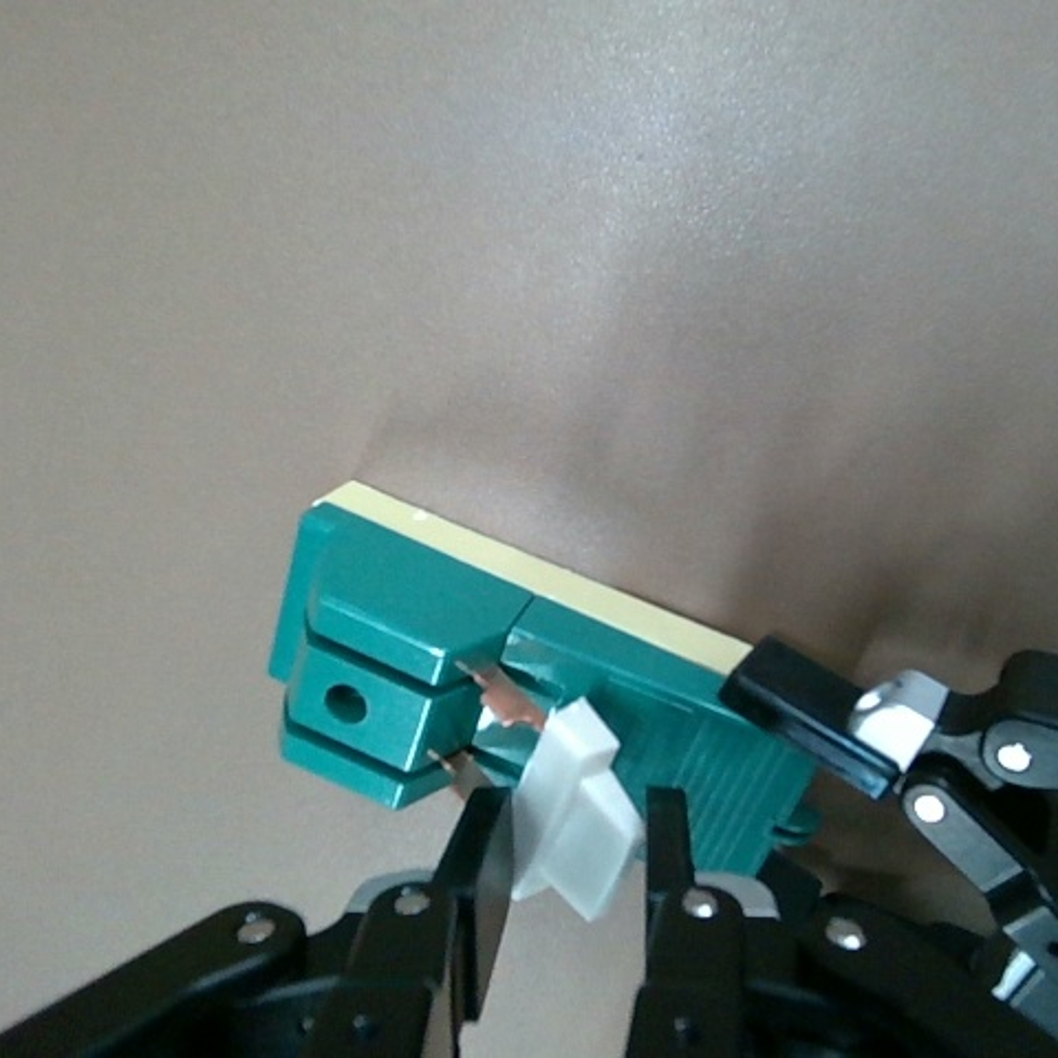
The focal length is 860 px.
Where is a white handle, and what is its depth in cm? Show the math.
Location: (571, 805)
Edges: (576, 911), (581, 697)
Span in the image = sqrt((581 - 576)**2 + (911 - 697)**2) = 214 px
True span ~ 4.0 cm
Depth = focal length * true span / span in the image = 860 * 4.0 / 214 = 16.1 cm
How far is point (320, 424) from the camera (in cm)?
19.8
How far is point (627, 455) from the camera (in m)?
0.19
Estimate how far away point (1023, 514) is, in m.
0.18
